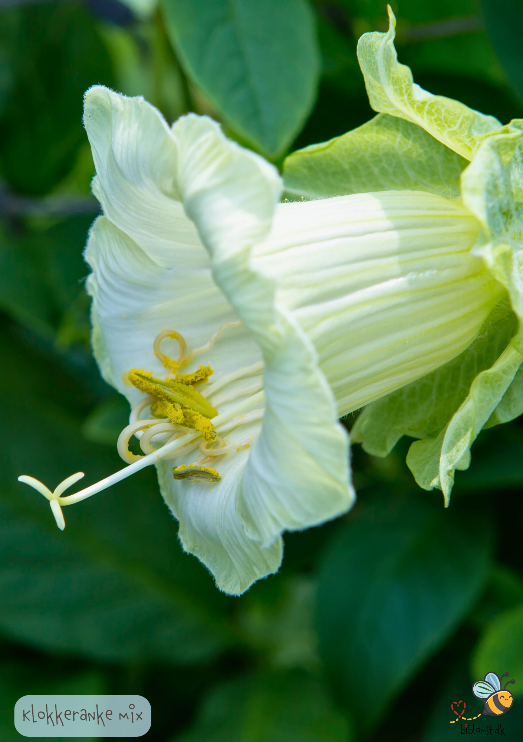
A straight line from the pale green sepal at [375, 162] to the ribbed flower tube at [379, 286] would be 0.025 meters long.
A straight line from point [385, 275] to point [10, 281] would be 0.108 meters long.
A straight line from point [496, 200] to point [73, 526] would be 0.118 meters long.
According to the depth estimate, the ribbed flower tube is 0.121 meters from the camera.
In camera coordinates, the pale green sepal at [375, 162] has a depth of 0.138 meters.
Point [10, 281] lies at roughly 0.206 meters from the camera.
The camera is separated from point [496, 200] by 0.117 meters.
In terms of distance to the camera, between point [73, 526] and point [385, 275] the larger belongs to point [73, 526].
